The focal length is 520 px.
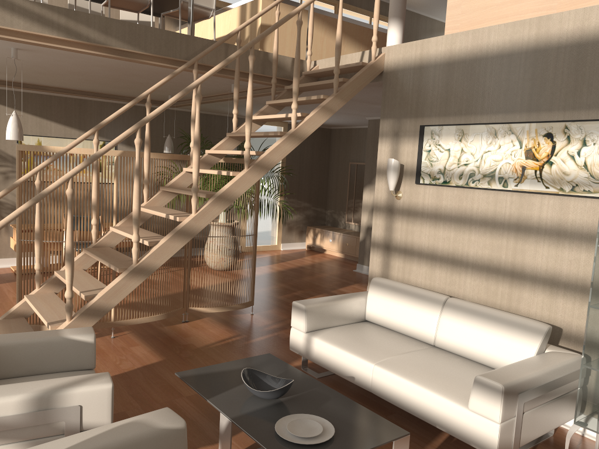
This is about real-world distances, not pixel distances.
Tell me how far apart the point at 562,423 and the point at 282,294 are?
3872 millimetres

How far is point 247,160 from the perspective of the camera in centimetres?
392

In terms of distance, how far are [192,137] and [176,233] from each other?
51.5 inches

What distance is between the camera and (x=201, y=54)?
4579 mm

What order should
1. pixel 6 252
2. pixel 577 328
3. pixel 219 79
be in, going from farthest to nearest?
pixel 6 252, pixel 219 79, pixel 577 328

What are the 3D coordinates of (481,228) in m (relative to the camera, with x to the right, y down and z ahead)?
(1.37, 0.03, 3.90)

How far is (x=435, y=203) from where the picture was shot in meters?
4.23

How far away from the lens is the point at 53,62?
5167mm

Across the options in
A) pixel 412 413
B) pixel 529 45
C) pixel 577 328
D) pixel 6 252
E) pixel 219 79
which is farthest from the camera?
pixel 6 252

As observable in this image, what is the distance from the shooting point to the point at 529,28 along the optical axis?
3.58 metres

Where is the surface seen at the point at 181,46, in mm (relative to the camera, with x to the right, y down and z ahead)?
(-1043, -1576, 4591)

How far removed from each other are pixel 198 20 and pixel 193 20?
6cm

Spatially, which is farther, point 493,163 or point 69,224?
point 493,163

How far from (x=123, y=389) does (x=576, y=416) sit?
2.81 metres

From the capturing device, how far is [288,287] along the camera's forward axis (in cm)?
686

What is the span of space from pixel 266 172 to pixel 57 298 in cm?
184

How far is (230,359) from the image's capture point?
4225 mm

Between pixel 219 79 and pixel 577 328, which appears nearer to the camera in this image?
pixel 577 328

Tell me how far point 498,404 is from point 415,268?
1891 mm

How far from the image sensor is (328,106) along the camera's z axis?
4.31 metres

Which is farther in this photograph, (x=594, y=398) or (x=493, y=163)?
(x=493, y=163)

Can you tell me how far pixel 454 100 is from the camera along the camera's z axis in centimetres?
407

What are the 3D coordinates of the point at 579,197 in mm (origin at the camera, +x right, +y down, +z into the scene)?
(1800, -175, 3329)
